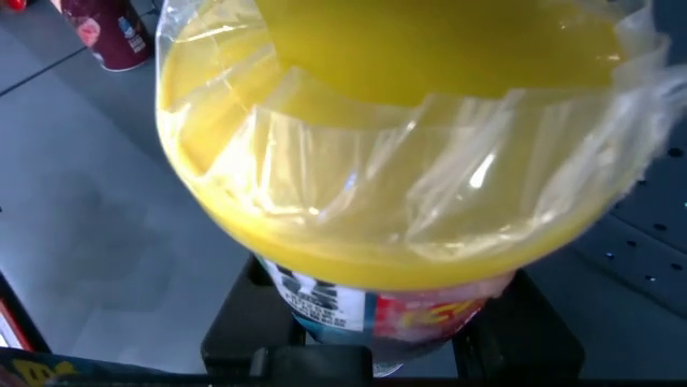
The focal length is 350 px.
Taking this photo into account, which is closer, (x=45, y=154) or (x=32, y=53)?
(x=45, y=154)

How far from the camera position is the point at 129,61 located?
15.18 inches

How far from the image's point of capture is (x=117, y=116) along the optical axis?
0.36 m

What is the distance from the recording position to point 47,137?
355 millimetres

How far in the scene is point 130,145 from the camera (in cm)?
34.1

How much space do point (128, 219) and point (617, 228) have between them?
1.177 feet

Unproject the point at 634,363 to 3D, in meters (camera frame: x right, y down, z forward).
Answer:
(0.180, 0.103, 0.215)

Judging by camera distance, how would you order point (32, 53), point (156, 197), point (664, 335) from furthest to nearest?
1. point (32, 53)
2. point (156, 197)
3. point (664, 335)

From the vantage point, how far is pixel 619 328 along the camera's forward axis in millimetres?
227

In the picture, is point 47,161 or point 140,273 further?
point 47,161

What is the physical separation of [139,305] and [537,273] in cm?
28.6

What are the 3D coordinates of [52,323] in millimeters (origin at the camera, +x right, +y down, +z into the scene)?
(-204, 90, 249)

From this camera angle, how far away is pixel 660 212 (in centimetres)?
19.4

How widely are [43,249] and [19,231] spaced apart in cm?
3.4

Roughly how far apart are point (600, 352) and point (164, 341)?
0.28 m

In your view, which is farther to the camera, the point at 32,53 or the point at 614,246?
the point at 32,53

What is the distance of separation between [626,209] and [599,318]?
7.7cm

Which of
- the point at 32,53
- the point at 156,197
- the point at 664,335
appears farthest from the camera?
the point at 32,53

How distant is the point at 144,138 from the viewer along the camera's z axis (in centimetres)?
34.5

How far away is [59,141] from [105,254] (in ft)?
0.52

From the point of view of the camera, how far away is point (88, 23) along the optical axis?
341 millimetres

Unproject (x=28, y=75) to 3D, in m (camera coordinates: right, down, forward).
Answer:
(-0.371, -0.143, 0.416)

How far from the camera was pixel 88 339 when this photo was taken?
0.792 ft
